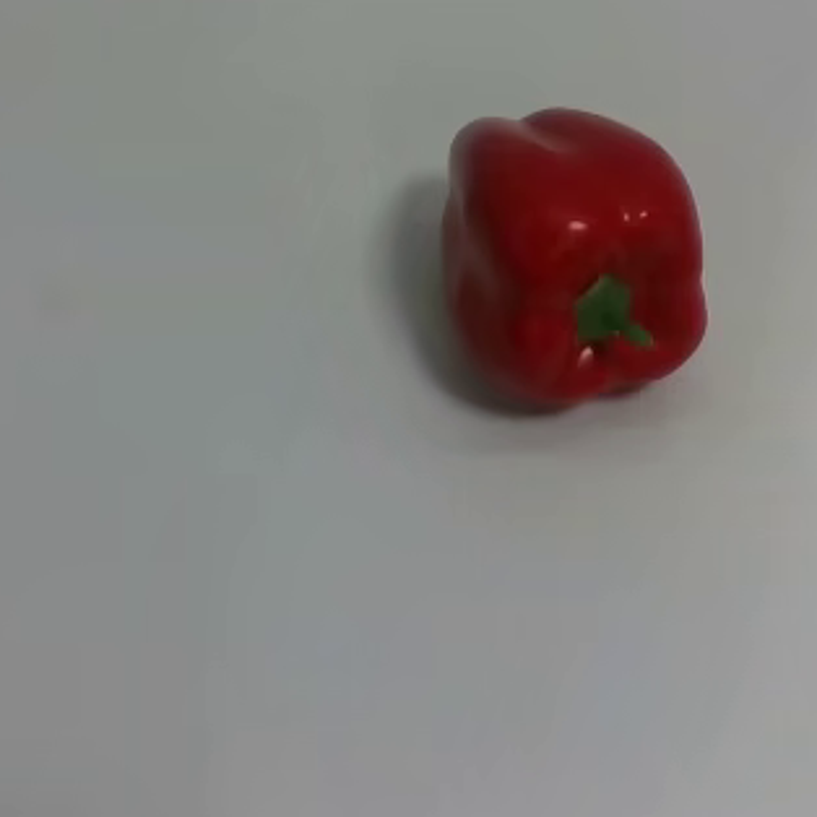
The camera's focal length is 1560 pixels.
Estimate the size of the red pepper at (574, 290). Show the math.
Real span ≈ 8.7 cm
Edge pixels: (560, 109), (584, 400)
Span in pixels = √((584 - 560)² + (400 - 109)²) = 292 px
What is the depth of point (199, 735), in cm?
39.1
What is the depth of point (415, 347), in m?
0.467
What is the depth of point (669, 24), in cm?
55.8
